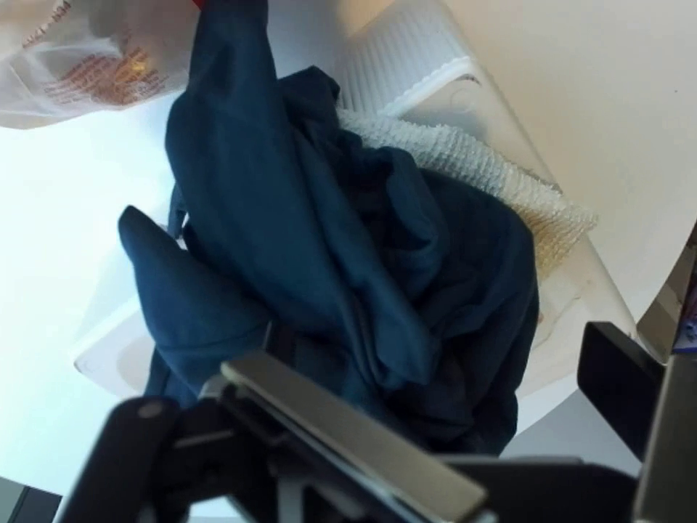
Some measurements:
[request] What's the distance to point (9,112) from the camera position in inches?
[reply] 13.5 in.
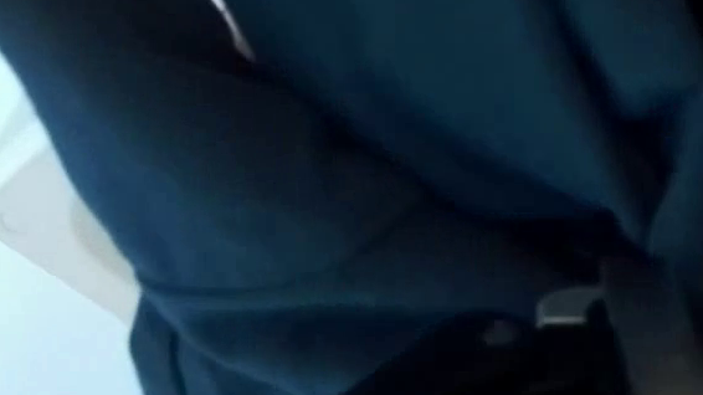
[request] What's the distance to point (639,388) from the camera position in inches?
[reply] 3.8 in.
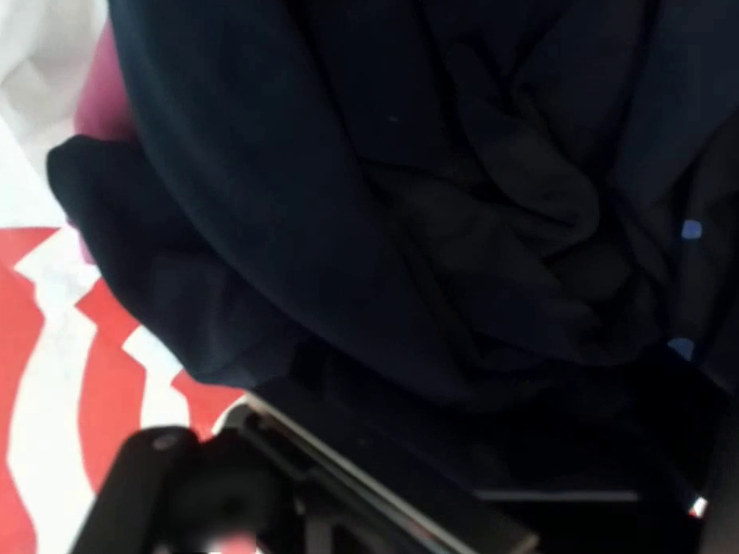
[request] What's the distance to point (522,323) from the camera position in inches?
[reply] 6.0 in.
